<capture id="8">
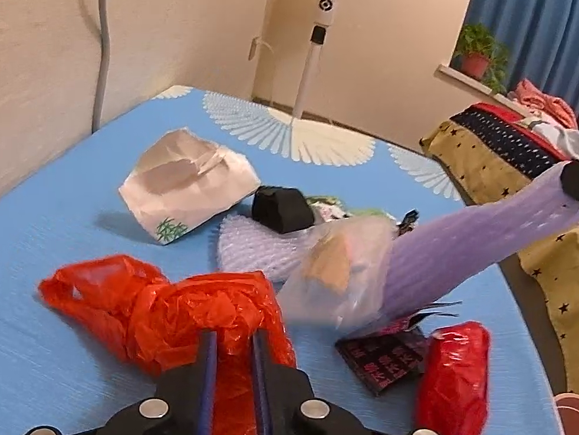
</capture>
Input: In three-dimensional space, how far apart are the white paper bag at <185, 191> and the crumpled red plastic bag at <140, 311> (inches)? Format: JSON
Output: {"result_in": 4.3}
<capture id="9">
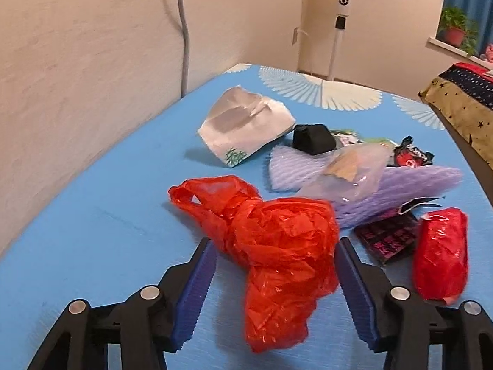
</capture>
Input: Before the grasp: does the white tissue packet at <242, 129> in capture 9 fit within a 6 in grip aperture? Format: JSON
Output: {"result": true}
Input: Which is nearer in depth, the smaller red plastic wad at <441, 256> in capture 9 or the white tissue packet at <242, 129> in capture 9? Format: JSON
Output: {"result": "smaller red plastic wad"}
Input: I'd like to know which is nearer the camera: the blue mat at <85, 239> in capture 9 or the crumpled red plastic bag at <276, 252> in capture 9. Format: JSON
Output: {"result": "crumpled red plastic bag"}
